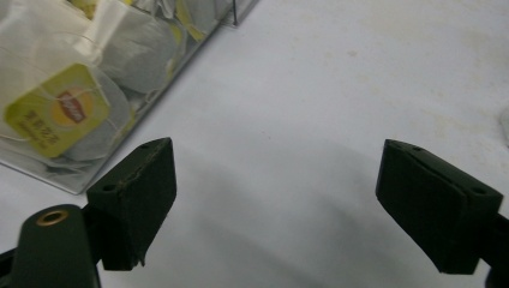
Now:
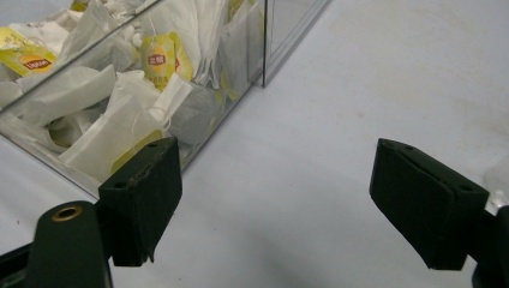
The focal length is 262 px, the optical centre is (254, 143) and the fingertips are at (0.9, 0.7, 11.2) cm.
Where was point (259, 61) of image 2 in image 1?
out of view
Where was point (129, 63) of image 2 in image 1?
out of view
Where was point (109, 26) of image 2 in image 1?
out of view
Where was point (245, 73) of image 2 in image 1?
[211, 7]
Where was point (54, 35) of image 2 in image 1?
out of view
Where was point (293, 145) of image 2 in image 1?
[273, 92]
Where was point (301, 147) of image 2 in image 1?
[283, 93]
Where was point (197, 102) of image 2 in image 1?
[144, 36]
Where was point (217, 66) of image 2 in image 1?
out of view
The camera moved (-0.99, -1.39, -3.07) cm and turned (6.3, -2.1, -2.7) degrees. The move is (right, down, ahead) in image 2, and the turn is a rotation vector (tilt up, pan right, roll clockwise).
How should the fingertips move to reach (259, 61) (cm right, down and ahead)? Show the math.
Same point in image 1: out of view, so can't triangulate
Estimated depth ≈ 19.5 cm
Right of the camera = (x - centre x) · depth / focal length = (259 - 254) · 19.5 / 262 = 0.4 cm
Down from the camera = (y - centre y) · depth / focal length = (61 - 143) · 19.5 / 262 = -6.1 cm
Offset = (right, down, depth) - fingertips = (0.4, -6.1, 19.5) - (0.9, 0.7, 11.2) = (-0.5, -6.8, 8.3) cm
Would closing now pinch that exact spot? no
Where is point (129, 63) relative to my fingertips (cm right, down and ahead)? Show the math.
Same point in image 1: out of view, so can't triangulate
Estimated depth ≈ 14.7 cm
Right of the camera = (x - centre x) · depth / focal length = (129 - 254) · 14.7 / 262 = -7.0 cm
Down from the camera = (y - centre y) · depth / focal length = (63 - 143) · 14.7 / 262 = -4.5 cm
Offset = (right, down, depth) - fingertips = (-7.0, -4.5, 14.7) - (0.9, 0.7, 11.2) = (-7.9, -5.2, 3.5) cm
Would closing now pinch that exact spot? no
